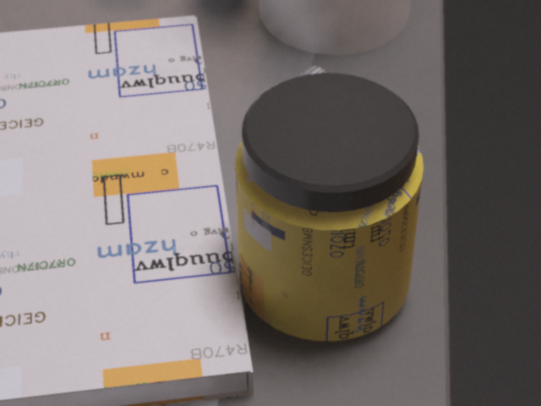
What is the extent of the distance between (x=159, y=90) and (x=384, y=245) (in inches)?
7.43

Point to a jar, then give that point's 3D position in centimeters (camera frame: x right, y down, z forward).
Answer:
(327, 205), at (2.2, 0.1, 47.7)

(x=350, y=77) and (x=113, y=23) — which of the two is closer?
(x=350, y=77)

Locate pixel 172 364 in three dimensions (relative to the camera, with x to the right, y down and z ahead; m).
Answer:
(-0.041, 0.068, 0.511)

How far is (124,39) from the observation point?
0.666 meters

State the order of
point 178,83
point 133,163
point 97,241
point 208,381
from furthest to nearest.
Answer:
1. point 178,83
2. point 133,163
3. point 97,241
4. point 208,381

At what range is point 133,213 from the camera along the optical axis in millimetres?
573

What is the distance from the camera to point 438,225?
0.590 metres

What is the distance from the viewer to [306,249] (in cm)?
49.3

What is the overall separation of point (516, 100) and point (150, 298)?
50.34 inches

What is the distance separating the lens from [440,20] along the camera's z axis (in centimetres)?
70.6

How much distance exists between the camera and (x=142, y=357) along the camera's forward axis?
514 millimetres

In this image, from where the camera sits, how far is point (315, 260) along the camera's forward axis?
496 mm

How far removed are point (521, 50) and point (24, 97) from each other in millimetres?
1296

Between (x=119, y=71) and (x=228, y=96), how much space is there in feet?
0.197

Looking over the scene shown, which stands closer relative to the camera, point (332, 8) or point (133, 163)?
point (133, 163)

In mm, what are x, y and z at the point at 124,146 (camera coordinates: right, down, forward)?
(-73, -28, 606)

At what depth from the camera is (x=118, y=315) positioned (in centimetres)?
52.9
